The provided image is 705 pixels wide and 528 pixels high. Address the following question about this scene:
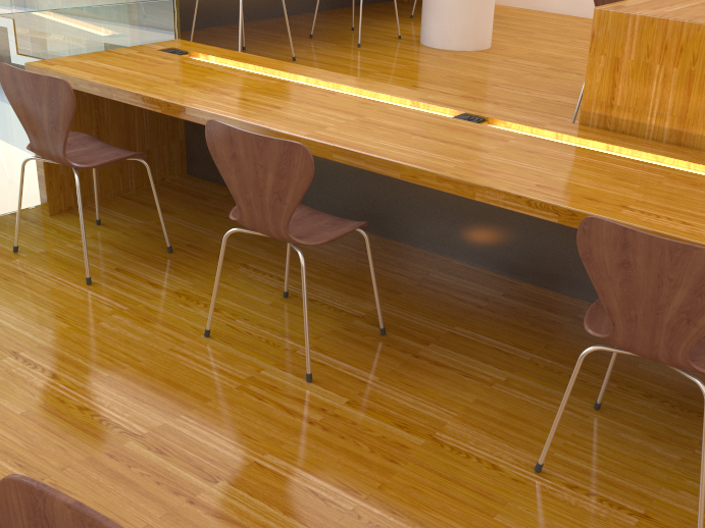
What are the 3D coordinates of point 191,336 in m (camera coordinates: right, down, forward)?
(-0.49, 0.22, 2.82)

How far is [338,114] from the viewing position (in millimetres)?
2956

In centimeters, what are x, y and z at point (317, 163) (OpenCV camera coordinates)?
(-14, -41, 369)

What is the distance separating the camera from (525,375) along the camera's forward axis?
2.66 metres

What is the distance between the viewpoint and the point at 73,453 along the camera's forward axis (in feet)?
7.46

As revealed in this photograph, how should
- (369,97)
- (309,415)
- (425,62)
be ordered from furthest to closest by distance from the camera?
(425,62), (369,97), (309,415)

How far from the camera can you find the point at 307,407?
97.6 inches

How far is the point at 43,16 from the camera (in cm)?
353

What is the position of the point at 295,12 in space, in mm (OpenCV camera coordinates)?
(-383, -1696, 6125)

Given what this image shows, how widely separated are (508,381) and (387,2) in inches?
190

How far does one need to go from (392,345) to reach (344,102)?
87 centimetres

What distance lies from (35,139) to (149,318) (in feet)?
2.46

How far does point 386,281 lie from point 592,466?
3.82 ft

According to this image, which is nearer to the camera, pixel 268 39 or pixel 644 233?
pixel 644 233

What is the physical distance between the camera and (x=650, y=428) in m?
2.42

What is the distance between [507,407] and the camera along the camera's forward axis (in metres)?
2.50

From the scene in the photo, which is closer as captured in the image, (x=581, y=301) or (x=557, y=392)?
(x=557, y=392)

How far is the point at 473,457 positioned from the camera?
2.28 m

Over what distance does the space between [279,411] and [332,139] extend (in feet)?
2.68

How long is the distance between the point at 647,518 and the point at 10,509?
150 centimetres

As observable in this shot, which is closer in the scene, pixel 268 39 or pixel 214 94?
pixel 214 94

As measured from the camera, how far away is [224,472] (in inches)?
87.1

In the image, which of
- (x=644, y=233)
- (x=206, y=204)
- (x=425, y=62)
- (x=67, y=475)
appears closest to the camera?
(x=644, y=233)
